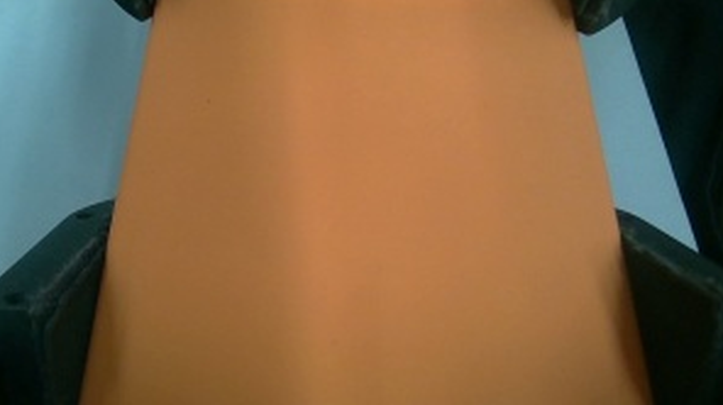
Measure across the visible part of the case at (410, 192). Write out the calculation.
True size ≈ 6.8 cm
Endpoints: (120, 192), (609, 192)
Size in pixels = 609 - 120 = 489 px
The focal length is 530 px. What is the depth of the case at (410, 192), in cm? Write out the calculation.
Depth = focal length · true size / size in pixels = 530 · 6.8 / 489 = 7.4 cm
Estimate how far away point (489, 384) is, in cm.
6.3
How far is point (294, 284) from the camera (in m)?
0.07
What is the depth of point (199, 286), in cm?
6.8
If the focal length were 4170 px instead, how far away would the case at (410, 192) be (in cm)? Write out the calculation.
Depth = focal length · true size / size in pixels = 4170 · 6.8 / 489 = 58.0 cm
